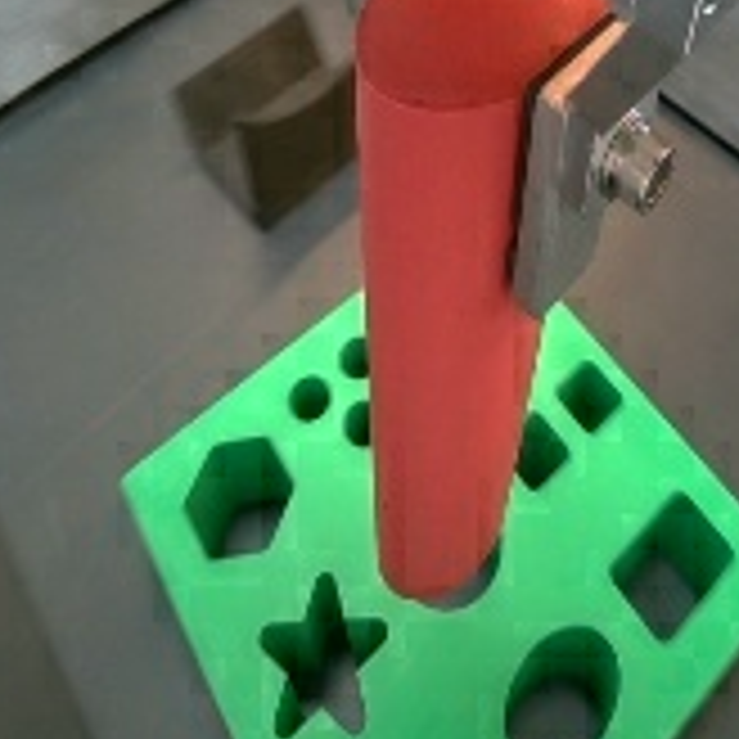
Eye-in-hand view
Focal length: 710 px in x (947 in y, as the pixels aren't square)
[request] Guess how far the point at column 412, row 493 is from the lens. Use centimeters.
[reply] Around 19.5 centimeters
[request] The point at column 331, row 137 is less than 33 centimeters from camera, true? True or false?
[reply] False
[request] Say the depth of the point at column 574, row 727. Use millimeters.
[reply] Around 331 millimeters
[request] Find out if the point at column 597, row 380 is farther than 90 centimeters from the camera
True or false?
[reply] False
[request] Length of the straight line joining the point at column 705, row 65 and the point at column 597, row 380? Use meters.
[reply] Around 0.257 meters
